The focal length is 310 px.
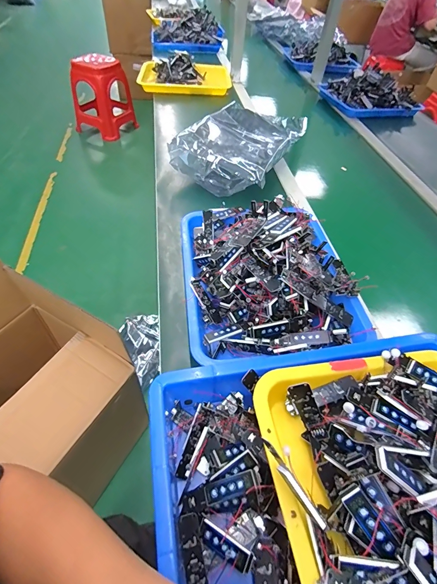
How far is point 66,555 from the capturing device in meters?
0.228

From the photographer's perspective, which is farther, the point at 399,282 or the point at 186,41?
the point at 186,41

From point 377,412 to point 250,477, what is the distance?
0.138 metres

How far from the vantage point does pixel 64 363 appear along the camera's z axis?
0.740m

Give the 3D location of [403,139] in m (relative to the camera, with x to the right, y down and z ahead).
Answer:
(0.713, -0.583, 1.167)

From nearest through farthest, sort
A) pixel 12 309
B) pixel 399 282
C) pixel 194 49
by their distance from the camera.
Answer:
1. pixel 12 309
2. pixel 399 282
3. pixel 194 49

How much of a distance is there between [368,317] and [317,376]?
172 mm

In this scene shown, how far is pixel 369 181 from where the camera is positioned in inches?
45.38

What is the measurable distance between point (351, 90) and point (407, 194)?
16.95 inches

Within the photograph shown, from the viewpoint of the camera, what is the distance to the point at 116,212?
1.778 m

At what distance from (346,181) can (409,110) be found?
0.999 feet

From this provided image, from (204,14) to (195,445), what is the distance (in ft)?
6.867

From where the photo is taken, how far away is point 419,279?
3.355 feet

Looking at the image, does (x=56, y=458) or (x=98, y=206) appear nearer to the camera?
(x=56, y=458)

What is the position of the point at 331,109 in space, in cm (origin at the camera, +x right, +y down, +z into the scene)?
(44.2, -71.5, 119.4)

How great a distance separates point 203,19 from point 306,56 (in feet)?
2.000

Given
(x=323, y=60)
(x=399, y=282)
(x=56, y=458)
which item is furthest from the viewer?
(x=323, y=60)

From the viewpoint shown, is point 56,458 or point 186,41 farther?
point 186,41

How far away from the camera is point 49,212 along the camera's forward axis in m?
1.789

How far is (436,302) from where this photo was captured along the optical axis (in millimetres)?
985

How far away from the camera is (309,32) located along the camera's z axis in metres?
1.566

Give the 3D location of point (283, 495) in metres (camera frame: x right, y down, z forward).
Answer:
(0.052, 0.163, 0.252)

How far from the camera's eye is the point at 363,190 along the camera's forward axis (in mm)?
1188
